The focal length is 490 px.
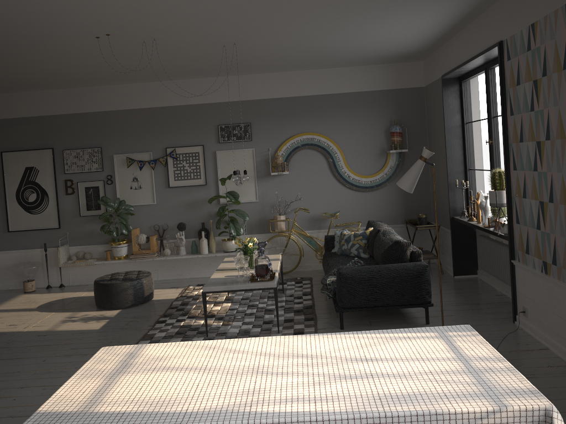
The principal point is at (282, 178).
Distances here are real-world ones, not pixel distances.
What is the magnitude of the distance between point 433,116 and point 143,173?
433 centimetres

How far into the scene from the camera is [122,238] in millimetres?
7472

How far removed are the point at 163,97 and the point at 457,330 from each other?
599 cm

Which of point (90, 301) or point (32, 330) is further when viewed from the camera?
point (90, 301)

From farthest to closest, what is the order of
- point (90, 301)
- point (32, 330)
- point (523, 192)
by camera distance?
1. point (90, 301)
2. point (32, 330)
3. point (523, 192)

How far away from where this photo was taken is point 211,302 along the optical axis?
19.5 ft

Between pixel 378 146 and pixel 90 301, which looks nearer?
pixel 90 301

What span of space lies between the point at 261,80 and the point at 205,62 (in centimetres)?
128

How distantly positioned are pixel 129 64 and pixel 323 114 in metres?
2.83

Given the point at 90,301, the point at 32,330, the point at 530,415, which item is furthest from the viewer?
the point at 90,301

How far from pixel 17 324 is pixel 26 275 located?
166 centimetres

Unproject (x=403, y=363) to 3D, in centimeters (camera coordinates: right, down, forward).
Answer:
(51, 77, 205)

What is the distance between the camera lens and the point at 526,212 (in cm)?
425

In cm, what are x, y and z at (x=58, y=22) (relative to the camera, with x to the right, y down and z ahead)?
(-193, -135, 421)

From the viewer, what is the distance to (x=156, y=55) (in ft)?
18.6

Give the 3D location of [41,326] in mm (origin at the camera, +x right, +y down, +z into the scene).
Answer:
(-2741, 1673, 5543)

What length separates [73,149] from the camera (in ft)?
24.3

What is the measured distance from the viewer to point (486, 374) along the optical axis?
74.8 inches

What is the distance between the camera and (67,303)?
21.1 ft

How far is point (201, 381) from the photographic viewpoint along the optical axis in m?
2.01

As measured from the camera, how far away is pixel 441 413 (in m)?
1.65

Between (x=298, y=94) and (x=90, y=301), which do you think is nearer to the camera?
(x=90, y=301)

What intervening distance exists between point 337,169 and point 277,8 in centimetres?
345
